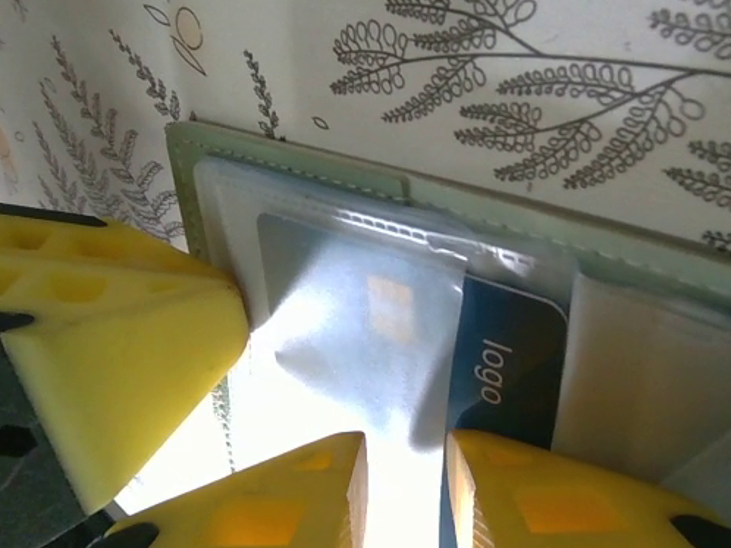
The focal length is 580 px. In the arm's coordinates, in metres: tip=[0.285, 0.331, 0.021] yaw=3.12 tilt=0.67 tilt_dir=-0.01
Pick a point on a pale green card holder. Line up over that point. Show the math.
Pale green card holder: at (185, 166)
Where the gripper would land: (435, 435)
Error right in the picture ≈ -0.062 m
Error up in the picture ≈ 0.036 m
Picture right, in the arm's axes = (cos(yaw), sin(yaw)) = (cos(3.12), sin(3.12)) = (-1.000, 0.022)
Picture up, in the arm's axes = (-sin(yaw), cos(yaw)) = (-0.022, -1.000)
Move = error right · picture right + error up · picture up = -0.062 · (-1.000, 0.022) + 0.036 · (-0.022, -1.000) = (0.061, -0.037) m
Goal = tip + move = (0.285, 0.331) + (0.061, -0.037) = (0.346, 0.294) m
Length of the move = √(0.061² + (-0.037)²) = 0.071 m
Lined up to begin with (within 0.02 m)? 0.071 ≥ 0.02, so no
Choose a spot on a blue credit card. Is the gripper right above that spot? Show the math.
Blue credit card: at (505, 357)
Where the gripper would land: (435, 435)
Error right in the picture ≈ 0.012 m
Error up in the picture ≈ 0.021 m
Picture right, in the arm's axes = (cos(yaw), sin(yaw)) = (cos(3.12), sin(3.12)) = (-1.000, 0.022)
Picture up, in the arm's axes = (-sin(yaw), cos(yaw)) = (-0.022, -1.000)
Move = error right · picture right + error up · picture up = 0.012 · (-1.000, 0.022) + 0.021 · (-0.022, -1.000) = (-0.012, -0.021) m
Goal = tip + move = (0.285, 0.331) + (-0.012, -0.021) = (0.273, 0.310) m
Length of the move = √((-0.012)² + (-0.021)²) = 0.024 m
Lined up (within 0.02 m)? 0.024 ≥ 0.02, so no
